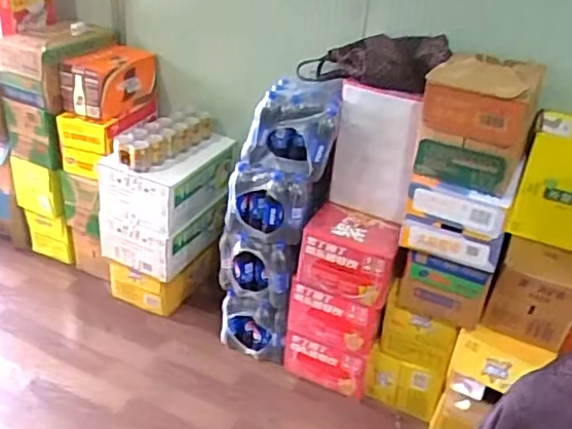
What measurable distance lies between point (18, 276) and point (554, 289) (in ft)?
6.375

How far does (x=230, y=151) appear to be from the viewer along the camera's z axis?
227.3 centimetres

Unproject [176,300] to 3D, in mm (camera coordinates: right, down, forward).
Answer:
(-423, 328, 2304)

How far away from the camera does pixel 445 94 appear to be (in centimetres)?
146.7

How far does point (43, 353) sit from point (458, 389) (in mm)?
1350

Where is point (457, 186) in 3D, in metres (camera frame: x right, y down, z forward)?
(0.436, -0.073, 1.521)

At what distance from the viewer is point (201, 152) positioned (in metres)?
2.181

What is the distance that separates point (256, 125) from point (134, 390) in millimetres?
947

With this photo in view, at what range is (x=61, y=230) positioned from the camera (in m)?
2.405

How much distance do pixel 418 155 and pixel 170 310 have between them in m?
1.233

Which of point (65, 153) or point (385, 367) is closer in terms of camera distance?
point (385, 367)

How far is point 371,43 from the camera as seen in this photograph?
1.937m

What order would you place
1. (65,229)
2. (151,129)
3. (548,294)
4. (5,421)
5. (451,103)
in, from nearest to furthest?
1. (451,103)
2. (548,294)
3. (5,421)
4. (151,129)
5. (65,229)

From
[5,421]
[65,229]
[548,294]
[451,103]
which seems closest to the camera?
[451,103]

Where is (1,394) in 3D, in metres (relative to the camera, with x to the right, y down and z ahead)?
(-0.888, 0.561, 1.882)

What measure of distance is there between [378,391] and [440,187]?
29.98 inches

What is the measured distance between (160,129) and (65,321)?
0.798m

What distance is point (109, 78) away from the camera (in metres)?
2.094

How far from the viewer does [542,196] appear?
168.2 cm

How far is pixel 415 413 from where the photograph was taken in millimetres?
1933

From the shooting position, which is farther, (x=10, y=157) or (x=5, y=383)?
(x=10, y=157)

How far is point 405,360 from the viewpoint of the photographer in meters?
1.886

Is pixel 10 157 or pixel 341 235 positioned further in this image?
pixel 10 157
